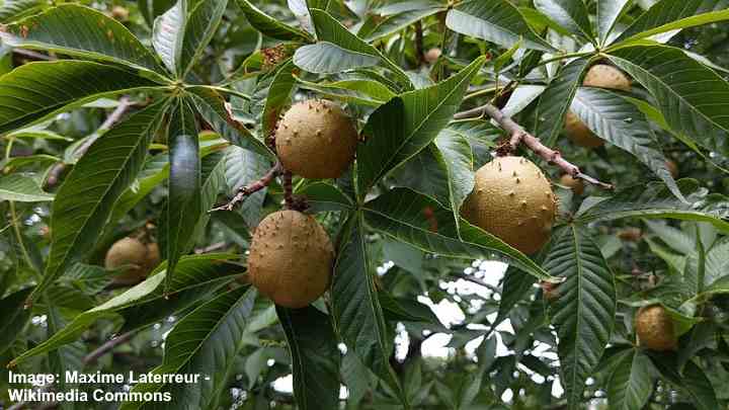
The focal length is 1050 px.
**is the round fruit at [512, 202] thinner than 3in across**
Yes

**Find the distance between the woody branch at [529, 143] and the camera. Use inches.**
17.3in

